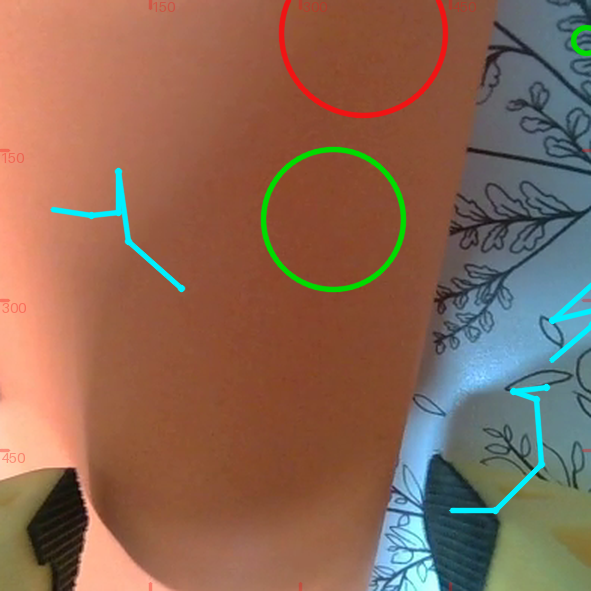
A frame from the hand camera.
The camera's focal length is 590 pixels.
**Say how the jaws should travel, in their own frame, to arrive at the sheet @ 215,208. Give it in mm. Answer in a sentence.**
Travel 6 millimetres left, 44 millimetres up and 9 millimetres forward.

